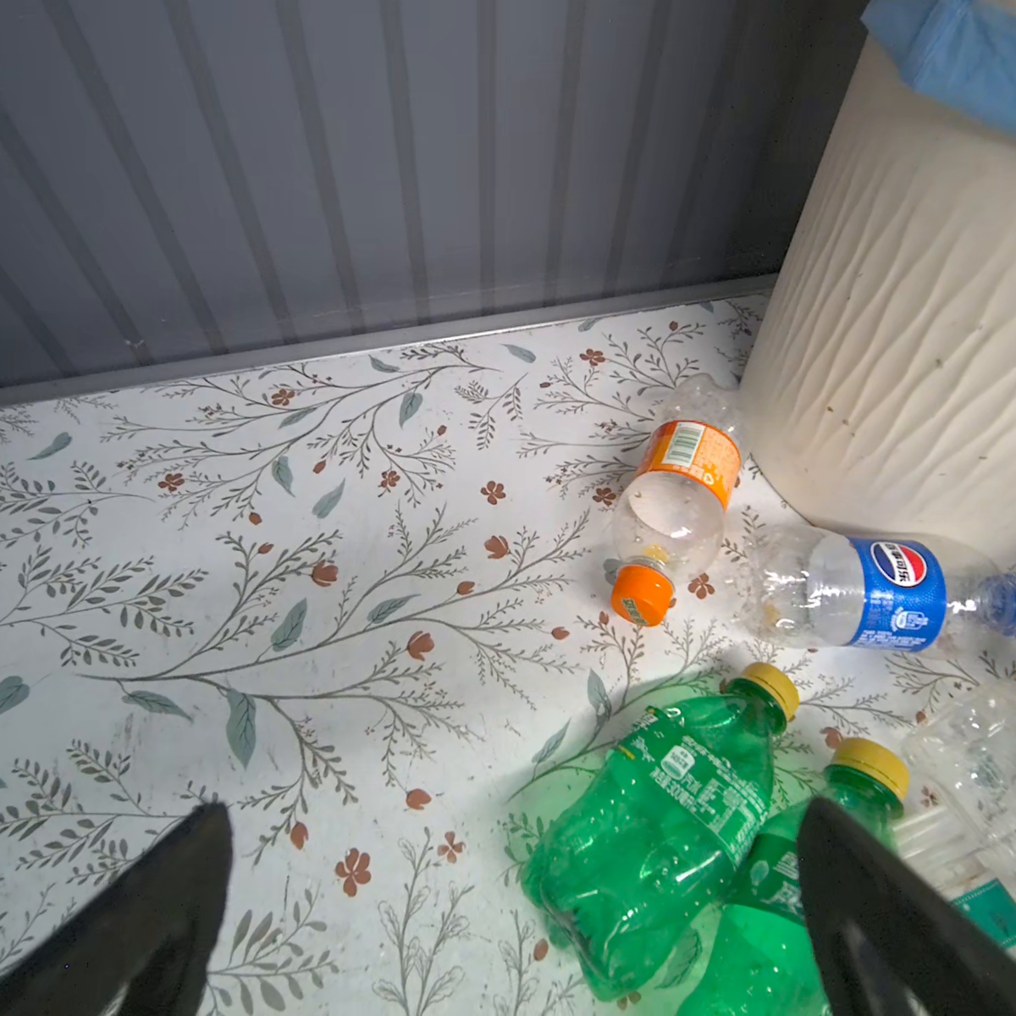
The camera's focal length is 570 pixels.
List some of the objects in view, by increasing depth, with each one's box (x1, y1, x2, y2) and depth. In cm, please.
1. green plastic bottle: [679, 738, 909, 1016], 21.3 cm
2. green plastic bottle: [522, 664, 798, 1001], 24.0 cm

